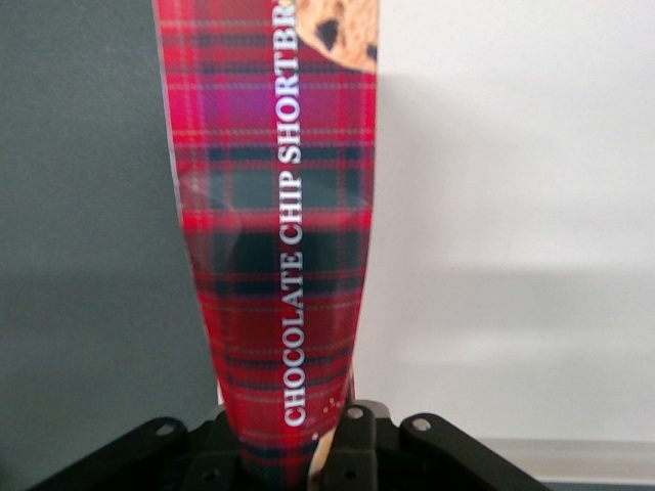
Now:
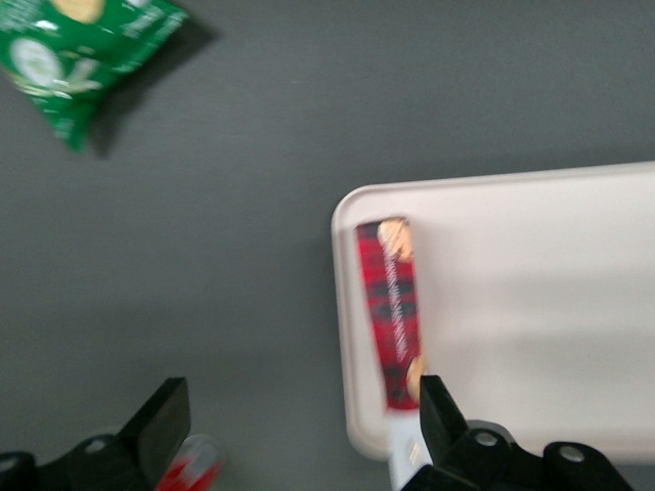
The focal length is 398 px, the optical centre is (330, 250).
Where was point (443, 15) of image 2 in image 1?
out of view
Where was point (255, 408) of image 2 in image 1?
[71, 359]
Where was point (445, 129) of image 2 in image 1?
out of view
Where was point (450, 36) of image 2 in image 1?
out of view
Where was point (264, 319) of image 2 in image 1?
[85, 194]
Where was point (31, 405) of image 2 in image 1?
out of view
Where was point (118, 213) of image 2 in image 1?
out of view
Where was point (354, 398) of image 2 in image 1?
hidden
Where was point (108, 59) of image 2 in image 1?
out of view
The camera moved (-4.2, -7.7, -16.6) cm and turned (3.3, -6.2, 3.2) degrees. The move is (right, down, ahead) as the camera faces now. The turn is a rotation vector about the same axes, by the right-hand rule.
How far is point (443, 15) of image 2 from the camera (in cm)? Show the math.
Same point in image 1: out of view, so can't triangulate
Depth ~ 33.1 cm
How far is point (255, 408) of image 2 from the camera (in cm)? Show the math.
Same point in image 1: (71, 359)
Lens distortion: small
Without the rotation = (71, 359) rotated by (-3.3, 6.2, -3.2) degrees = (131, 389)
Parallax in x = 131 - 255 = -124 px
Pixels from centre = 131 - 330 = -199 px
Depth = (focal length * move right - pixels from centre * move ahead) / parallax = (398 * (-4.2) - (-199) * (-16.6)) / (-124) = (-1671.6 - 3303.4) / (-124) = -4975 / (-124) = 40.1 cm
